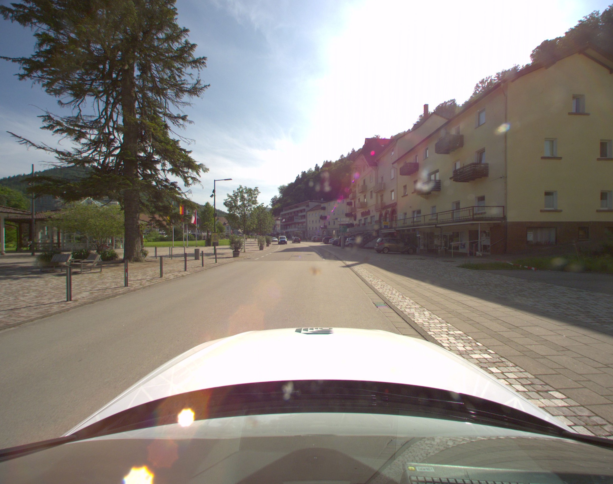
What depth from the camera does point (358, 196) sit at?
52.4m

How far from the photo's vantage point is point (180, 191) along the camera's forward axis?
51.5 feet

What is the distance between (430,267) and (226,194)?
20796 millimetres

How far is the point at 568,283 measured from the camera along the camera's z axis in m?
6.74

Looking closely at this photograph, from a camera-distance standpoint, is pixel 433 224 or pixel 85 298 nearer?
pixel 85 298

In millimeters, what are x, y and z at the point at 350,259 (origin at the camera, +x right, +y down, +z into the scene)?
(2940, 1375, 17082)

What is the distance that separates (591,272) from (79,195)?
23875 mm

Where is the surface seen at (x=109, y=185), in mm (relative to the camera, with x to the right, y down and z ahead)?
(-9963, -2693, 11337)

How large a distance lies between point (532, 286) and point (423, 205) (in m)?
21.7

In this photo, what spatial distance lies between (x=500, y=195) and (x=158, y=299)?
21.4 meters

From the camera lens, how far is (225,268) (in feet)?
40.6

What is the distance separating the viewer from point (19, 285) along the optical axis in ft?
24.8

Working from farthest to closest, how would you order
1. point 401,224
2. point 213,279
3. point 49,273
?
point 401,224, point 49,273, point 213,279

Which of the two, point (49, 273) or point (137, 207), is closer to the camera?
point (49, 273)

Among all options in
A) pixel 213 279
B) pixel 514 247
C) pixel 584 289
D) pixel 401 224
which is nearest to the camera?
pixel 584 289

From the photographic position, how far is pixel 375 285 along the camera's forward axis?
7.84m

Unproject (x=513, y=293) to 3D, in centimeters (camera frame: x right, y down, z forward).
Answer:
(524, 136, 593)

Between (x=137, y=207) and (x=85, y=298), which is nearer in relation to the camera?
(x=85, y=298)

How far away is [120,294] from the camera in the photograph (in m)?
6.76

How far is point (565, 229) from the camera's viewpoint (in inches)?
647

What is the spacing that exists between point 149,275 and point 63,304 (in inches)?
166

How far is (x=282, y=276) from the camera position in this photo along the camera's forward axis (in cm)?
941

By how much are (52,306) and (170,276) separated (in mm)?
4205
